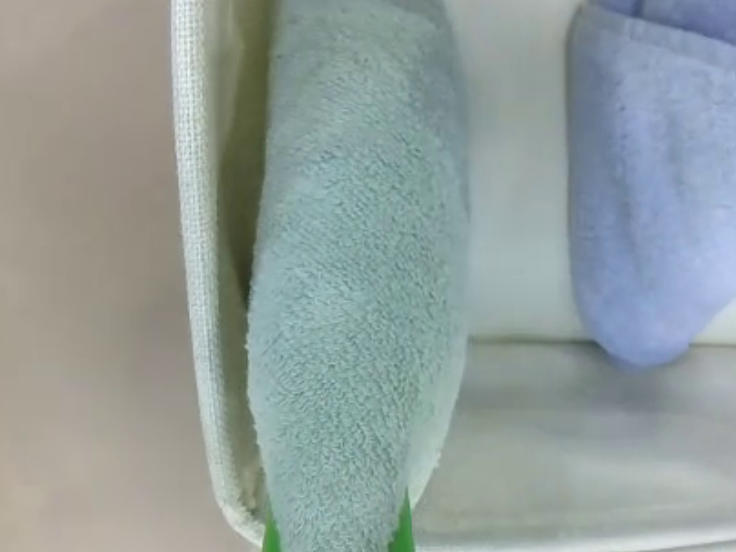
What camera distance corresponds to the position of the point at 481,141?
285 mm

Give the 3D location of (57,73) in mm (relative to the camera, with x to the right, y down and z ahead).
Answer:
(-139, -95, 270)

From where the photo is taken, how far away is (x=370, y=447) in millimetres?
118

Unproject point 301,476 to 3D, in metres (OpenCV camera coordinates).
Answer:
(-0.012, 0.036, 0.115)

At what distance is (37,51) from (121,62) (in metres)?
0.042

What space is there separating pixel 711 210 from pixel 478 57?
0.122m

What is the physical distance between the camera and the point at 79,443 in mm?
349

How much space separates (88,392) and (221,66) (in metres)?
0.238

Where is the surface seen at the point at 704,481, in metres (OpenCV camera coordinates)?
(0.137, 0.079, 0.234)

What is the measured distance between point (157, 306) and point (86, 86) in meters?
0.113

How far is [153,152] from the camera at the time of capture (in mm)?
286

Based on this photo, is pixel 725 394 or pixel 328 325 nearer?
pixel 328 325

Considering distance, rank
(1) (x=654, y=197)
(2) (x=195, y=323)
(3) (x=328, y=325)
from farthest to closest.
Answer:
1. (1) (x=654, y=197)
2. (2) (x=195, y=323)
3. (3) (x=328, y=325)

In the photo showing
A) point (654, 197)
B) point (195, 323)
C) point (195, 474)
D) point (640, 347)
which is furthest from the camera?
point (195, 474)

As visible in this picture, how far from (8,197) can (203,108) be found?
19.8cm

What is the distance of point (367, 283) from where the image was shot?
0.131 meters

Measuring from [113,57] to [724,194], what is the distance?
0.246m

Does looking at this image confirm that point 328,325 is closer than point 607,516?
Yes

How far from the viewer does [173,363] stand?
0.329 m

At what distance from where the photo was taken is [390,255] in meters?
0.135

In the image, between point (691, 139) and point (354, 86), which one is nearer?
point (354, 86)

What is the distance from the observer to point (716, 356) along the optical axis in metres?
0.324

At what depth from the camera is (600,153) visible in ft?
0.802
